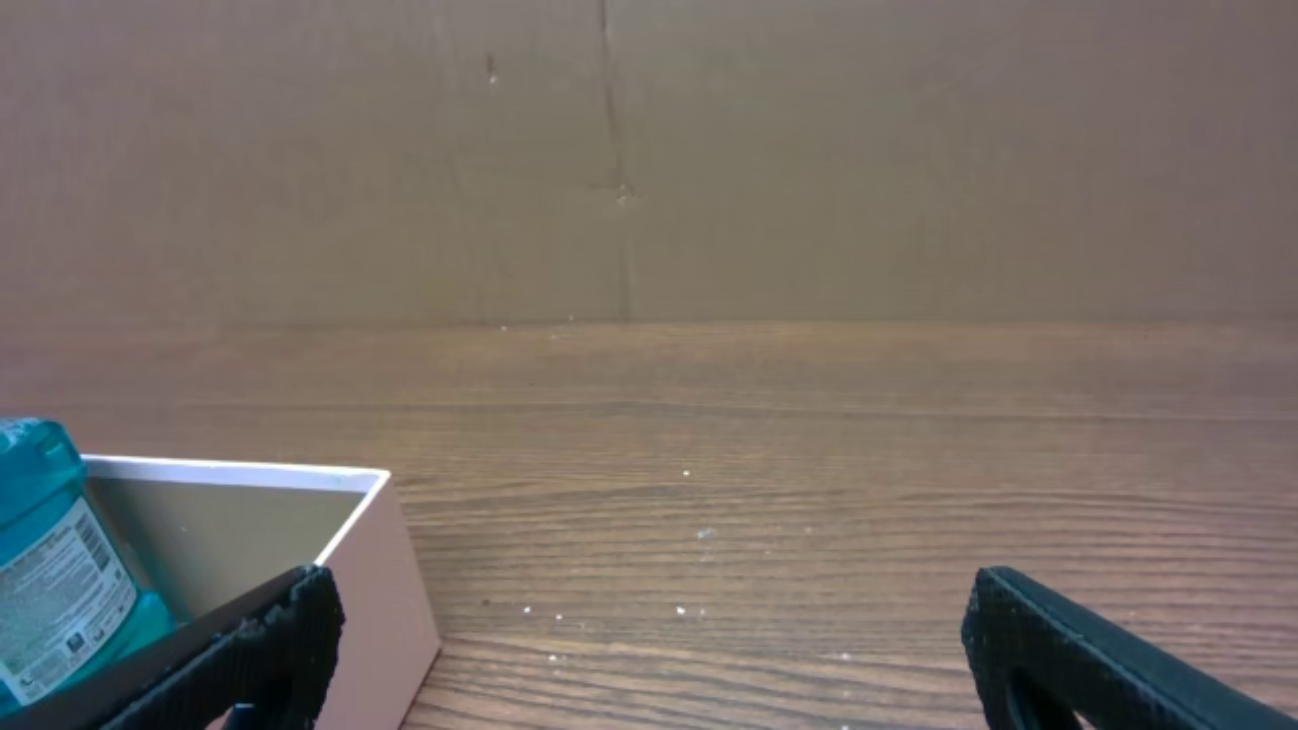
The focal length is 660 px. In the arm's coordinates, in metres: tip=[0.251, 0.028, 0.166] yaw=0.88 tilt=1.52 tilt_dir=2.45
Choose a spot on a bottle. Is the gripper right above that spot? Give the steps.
Bottle: at (84, 617)
Spot straight below the gripper: below the image
Error right in the image ≈ -0.234 m
Error up in the image ≈ 0.117 m
Image right, in the arm's axes = (cos(yaw), sin(yaw)) = (cos(0.88), sin(0.88)) = (0.637, 0.771)
Image up, in the arm's axes = (-sin(yaw), cos(yaw)) = (-0.771, 0.637)
Move = error right × image right + error up × image up = -0.234 × (0.637, 0.771) + 0.117 × (-0.771, 0.637) = (-0.239, -0.106) m
New position = tip + move = (0.251, 0.028) + (-0.239, -0.106) = (0.012, -0.078) m
Length of the move = √((-0.239)² + (-0.106)²) = 0.261 m
Lined up (within 0.02 m)? 0.261 ≥ 0.02, so no
